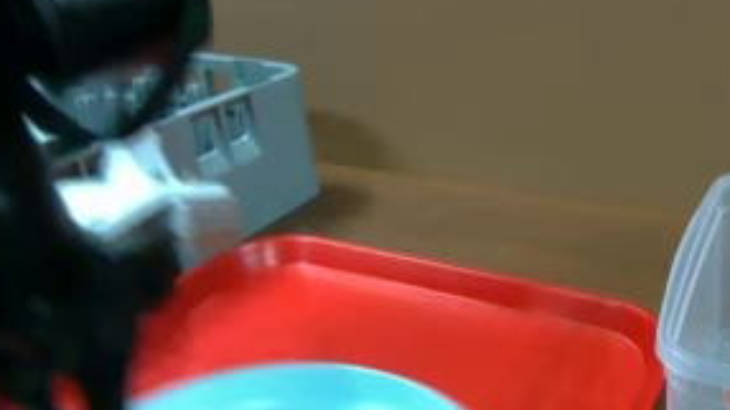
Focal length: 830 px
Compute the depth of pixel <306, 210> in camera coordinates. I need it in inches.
I'd say 26.0 inches.
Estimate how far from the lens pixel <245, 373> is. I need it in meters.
0.420 meters or so.
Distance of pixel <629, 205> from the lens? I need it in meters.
Somewhere near 0.614 meters.
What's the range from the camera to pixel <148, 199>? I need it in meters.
I'd estimate 0.362 meters.
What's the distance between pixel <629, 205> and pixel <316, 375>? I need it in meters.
It comes to 0.309 meters.
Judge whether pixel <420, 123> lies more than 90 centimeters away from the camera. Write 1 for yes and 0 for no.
0
